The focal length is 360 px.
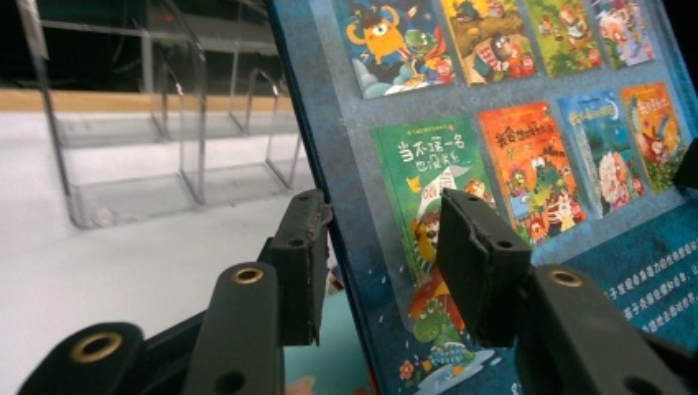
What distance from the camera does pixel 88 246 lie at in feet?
0.777

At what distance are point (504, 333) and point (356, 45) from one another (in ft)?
0.370

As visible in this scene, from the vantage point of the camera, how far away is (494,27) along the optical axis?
0.591ft

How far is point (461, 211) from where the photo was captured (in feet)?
0.300

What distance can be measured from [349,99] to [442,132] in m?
0.044

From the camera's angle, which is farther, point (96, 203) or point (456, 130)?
point (96, 203)

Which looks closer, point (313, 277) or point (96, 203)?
point (313, 277)

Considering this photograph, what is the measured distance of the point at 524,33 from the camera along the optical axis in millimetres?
186

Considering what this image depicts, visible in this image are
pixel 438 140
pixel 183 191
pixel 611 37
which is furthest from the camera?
pixel 183 191

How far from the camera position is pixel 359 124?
5.16 inches

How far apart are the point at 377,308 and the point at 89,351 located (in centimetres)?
8.1

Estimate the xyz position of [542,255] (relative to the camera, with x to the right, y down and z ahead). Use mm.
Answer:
(90, 27, 165)

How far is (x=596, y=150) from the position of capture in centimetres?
19.3

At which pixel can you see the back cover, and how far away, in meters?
(527, 165), 0.170 meters

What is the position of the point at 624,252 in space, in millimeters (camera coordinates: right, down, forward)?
(145, 29, 187)

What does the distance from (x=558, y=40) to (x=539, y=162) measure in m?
0.075

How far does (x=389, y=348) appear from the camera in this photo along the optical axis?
11.5 centimetres

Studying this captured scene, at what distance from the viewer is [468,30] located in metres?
0.174
